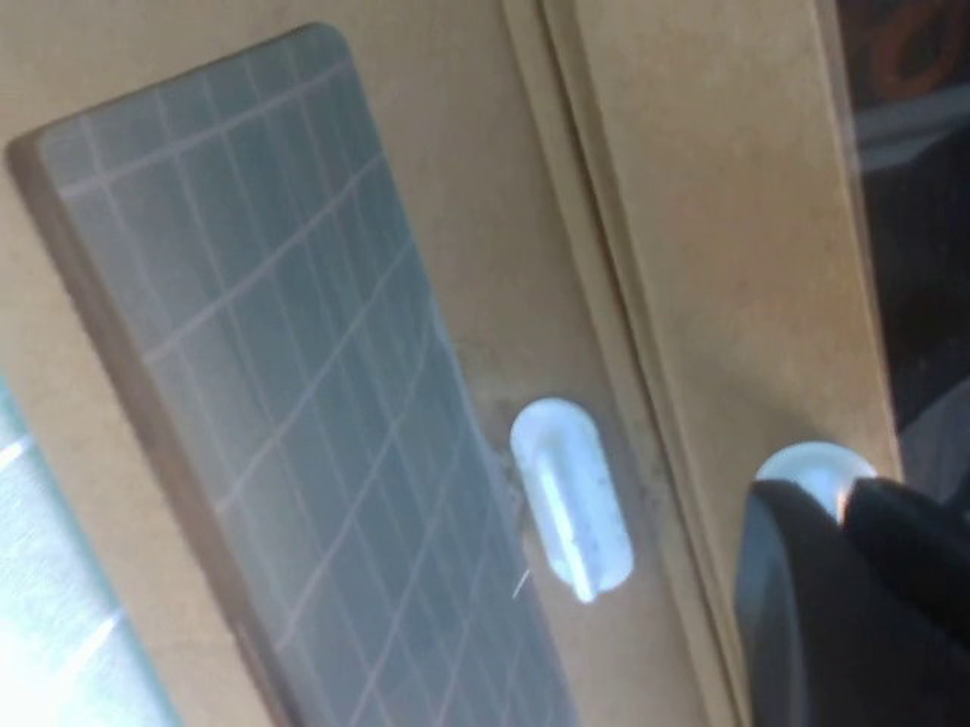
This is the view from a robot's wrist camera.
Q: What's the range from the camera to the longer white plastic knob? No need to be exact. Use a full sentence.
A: Along the camera's viewing axis, the longer white plastic knob is 0.16 m out.
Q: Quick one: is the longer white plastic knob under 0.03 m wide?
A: Yes
